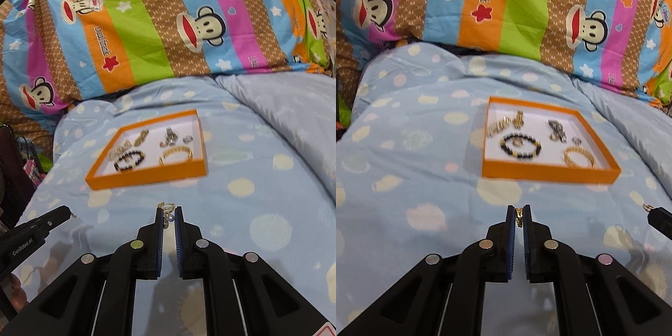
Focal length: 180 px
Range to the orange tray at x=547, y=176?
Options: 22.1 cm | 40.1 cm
22.1 cm
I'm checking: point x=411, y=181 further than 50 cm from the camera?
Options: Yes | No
No
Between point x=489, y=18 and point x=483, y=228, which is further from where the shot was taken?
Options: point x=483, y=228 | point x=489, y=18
point x=489, y=18
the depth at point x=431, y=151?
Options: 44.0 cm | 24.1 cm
24.1 cm
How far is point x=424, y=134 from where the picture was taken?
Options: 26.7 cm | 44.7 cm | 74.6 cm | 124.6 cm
26.7 cm
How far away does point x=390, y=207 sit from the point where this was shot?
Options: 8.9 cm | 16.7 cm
16.7 cm
